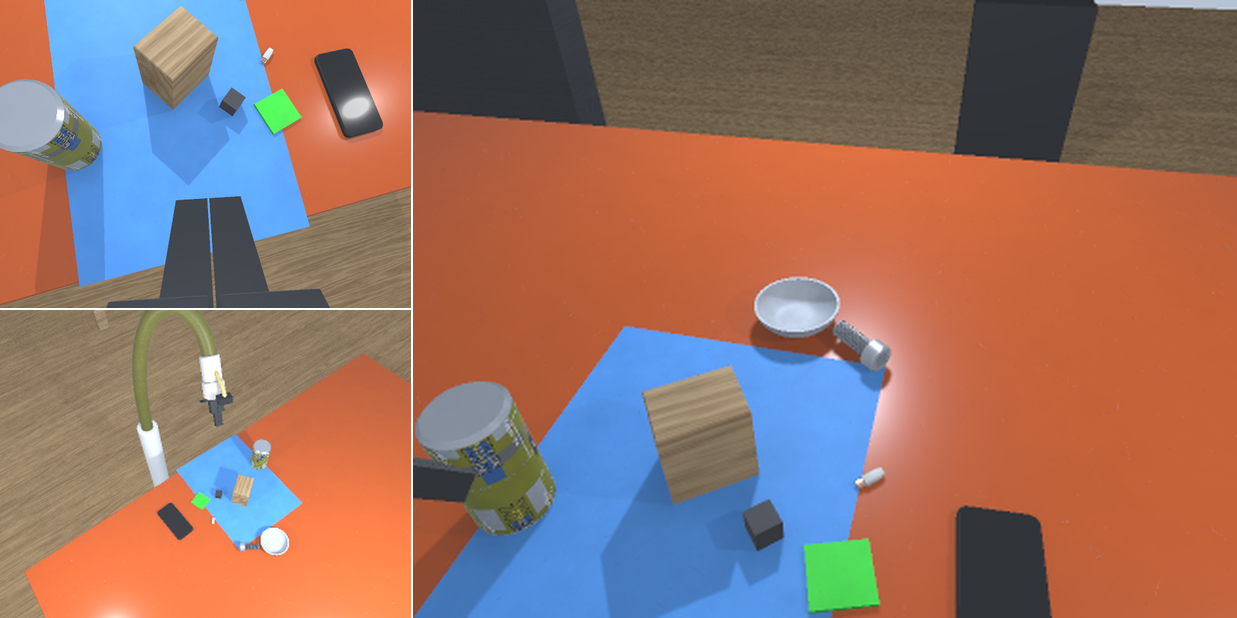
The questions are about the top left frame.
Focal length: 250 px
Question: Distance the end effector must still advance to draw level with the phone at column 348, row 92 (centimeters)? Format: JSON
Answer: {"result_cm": 29.7}

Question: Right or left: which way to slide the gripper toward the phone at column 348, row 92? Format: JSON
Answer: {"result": "right"}

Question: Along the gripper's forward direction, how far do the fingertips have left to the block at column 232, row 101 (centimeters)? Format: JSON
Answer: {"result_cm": 25.1}

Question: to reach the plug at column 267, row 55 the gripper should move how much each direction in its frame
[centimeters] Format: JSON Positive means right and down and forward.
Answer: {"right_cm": 10.2, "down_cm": -6.7, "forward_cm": 31.8}

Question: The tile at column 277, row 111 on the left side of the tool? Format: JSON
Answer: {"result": false}

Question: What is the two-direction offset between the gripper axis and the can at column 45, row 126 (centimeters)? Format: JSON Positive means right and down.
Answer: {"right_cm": -13.4, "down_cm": -0.8}

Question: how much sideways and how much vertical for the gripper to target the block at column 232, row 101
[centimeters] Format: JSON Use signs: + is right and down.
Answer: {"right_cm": 4.1, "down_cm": -0.7}

